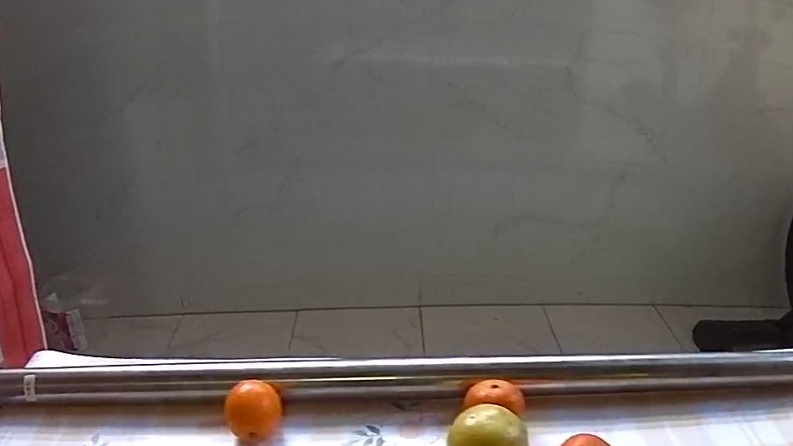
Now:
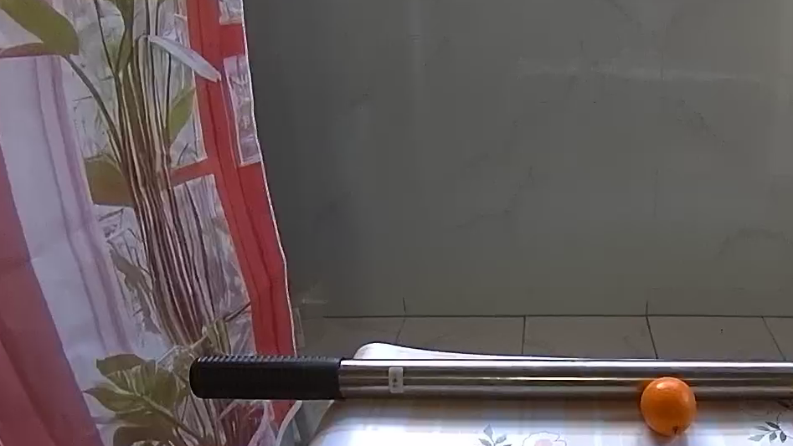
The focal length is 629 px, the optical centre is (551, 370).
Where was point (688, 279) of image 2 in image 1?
[462, 267]
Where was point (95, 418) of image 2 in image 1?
out of view
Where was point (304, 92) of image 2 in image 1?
[86, 88]
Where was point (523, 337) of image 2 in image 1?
[293, 332]
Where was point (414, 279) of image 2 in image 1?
[189, 275]
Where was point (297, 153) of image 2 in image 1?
[79, 150]
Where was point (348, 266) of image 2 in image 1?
[128, 264]
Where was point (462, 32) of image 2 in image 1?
[234, 21]
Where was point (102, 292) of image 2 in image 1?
out of view
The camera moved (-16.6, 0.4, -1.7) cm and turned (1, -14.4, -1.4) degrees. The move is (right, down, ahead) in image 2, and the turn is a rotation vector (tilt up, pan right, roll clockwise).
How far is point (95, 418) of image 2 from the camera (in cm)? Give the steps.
Same point in image 1: out of view, so can't triangulate
Estimated depth ≈ 51.6 cm
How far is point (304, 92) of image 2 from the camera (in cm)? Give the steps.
Same point in image 1: (86, 88)
Lens distortion: too large to triangulate
Estimated depth ≈ 122.6 cm
